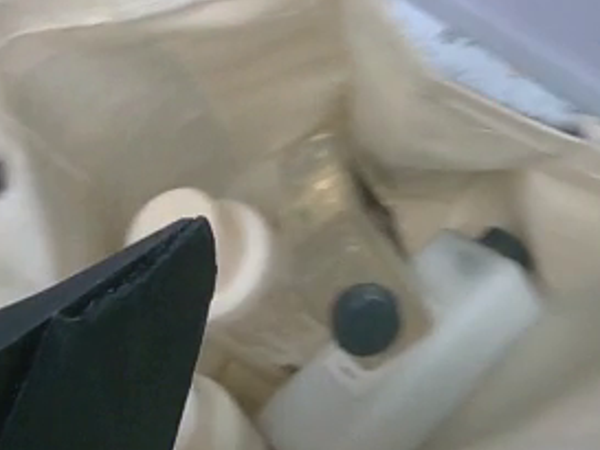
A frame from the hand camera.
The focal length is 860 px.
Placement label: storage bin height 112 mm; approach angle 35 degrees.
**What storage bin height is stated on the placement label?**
The stated storage bin height is 112 mm.

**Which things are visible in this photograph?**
The photograph shows a black gripper finger, a cream-coloured fabric bag, a clear bottle, and several white containers, with dark round caps also in view.

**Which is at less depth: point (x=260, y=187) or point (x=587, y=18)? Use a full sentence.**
In the comparison between point (x=260, y=187) and point (x=587, y=18), the closer to the camera is point (x=260, y=187).

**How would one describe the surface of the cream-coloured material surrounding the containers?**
Creased and softly folded

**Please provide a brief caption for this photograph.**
Bottles inside a cream-coloured bag

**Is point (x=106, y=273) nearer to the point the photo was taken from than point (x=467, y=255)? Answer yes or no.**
yes

